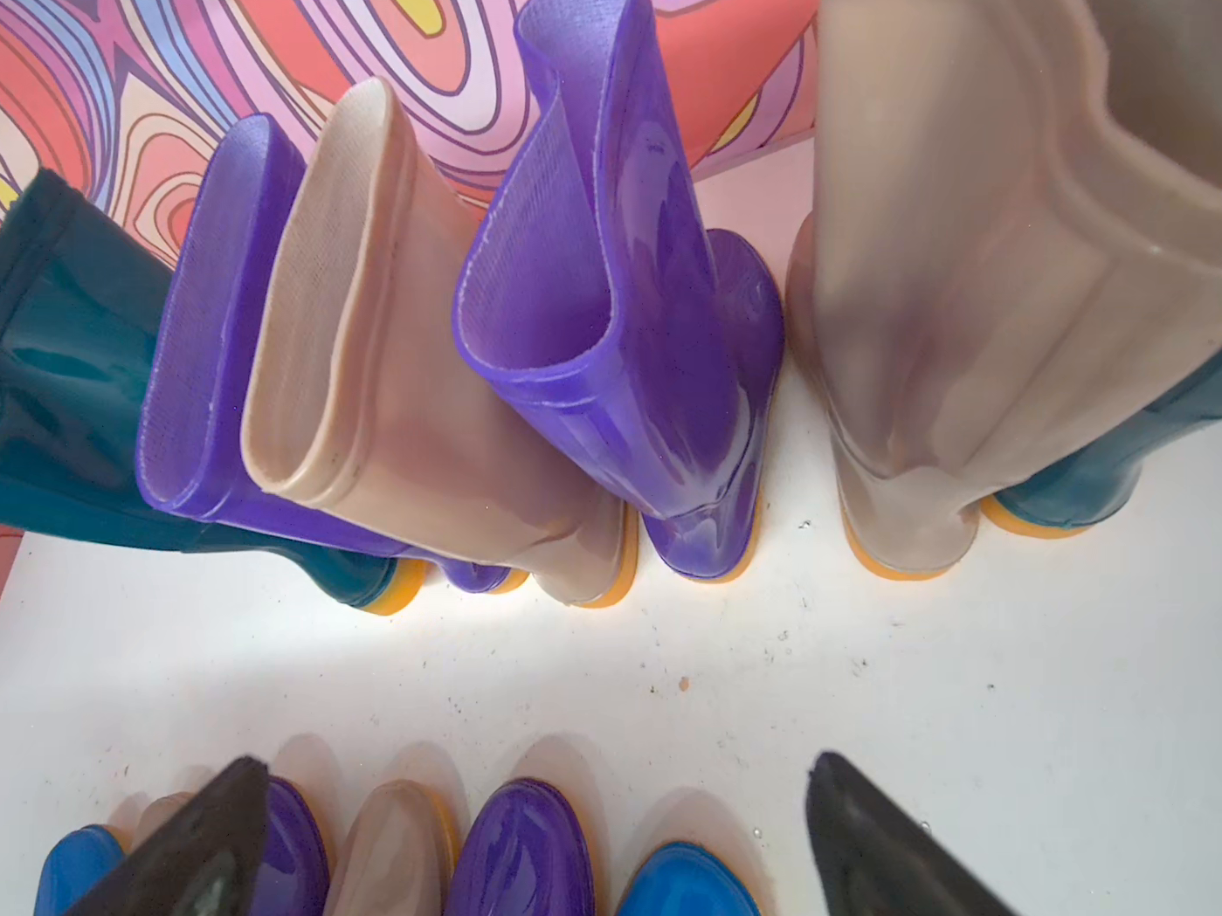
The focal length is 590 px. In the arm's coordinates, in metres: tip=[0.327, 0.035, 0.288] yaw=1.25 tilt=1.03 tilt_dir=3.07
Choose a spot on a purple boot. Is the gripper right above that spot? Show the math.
Purple boot: at (617, 318)
Going straight down, the gripper lands at: (735, 811)
Gap right in the image ≈ 0.017 m, ignoring height (the point only appears left of the landing spot because of the viewpoint)
Gap up in the image ≈ 0.090 m
Image right, in the arm's axes = (cos(yaw), sin(yaw)) = (cos(1.25), sin(1.25)) = (0.315, 0.949)
Image up, in the arm's axes = (-sin(yaw), cos(yaw)) = (-0.949, 0.315)
Move = gap right × image right + gap up × image up = 0.017 × (0.315, 0.949) + 0.090 × (-0.949, 0.315) = (-0.080, 0.044) m
New position = tip + move = (0.327, 0.035) + (-0.080, 0.044) = (0.247, 0.079) m
Distance to move = √((-0.080)² + 0.044²) = 0.091 m
Lined up (within 0.02 m)? 0.091 ≥ 0.02, so no
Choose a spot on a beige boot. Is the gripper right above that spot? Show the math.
Beige boot: at (379, 435)
Going straight down, the gripper lands at: (735, 811)
Gap right in the image ≈ -0.067 m
Gap up in the image ≈ 0.093 m
Image right, in the arm's axes = (cos(yaw), sin(yaw)) = (cos(1.25), sin(1.25)) = (0.315, 0.949)
Image up, in the arm's axes = (-sin(yaw), cos(yaw)) = (-0.949, 0.315)
Move = gap right × image right + gap up × image up = -0.067 × (0.315, 0.949) + 0.093 × (-0.949, 0.315) = (-0.109, -0.034) m
New position = tip + move = (0.327, 0.035) + (-0.109, -0.034) = (0.218, 0.001) m
Distance to move = √((-0.109)² + (-0.034)²) = 0.114 m
Lined up (within 0.02 m)? 0.114 ≥ 0.02, so no
